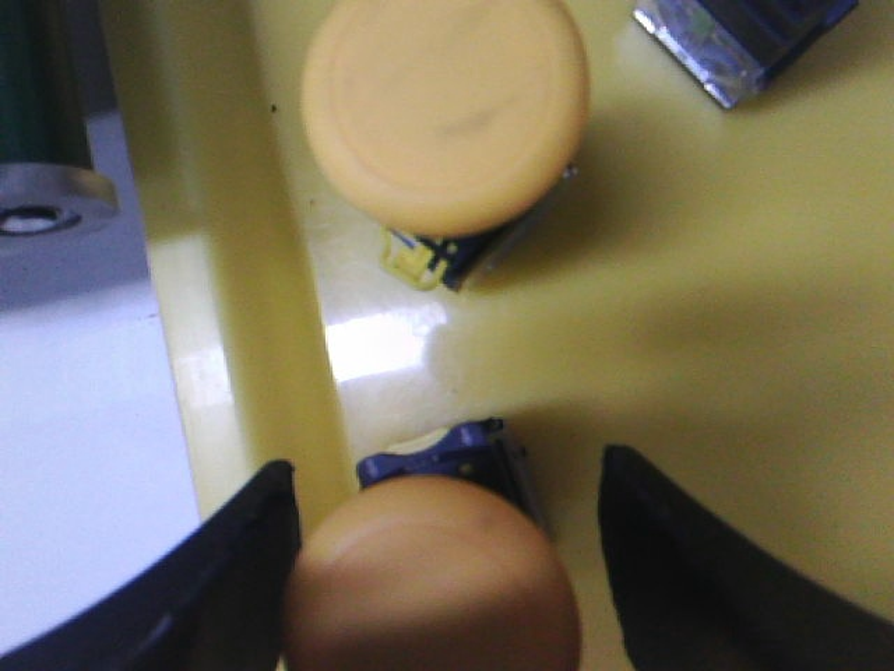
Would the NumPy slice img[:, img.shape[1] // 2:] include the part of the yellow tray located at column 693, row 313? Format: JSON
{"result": "yes"}
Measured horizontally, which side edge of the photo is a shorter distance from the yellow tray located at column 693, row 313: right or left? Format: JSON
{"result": "right"}
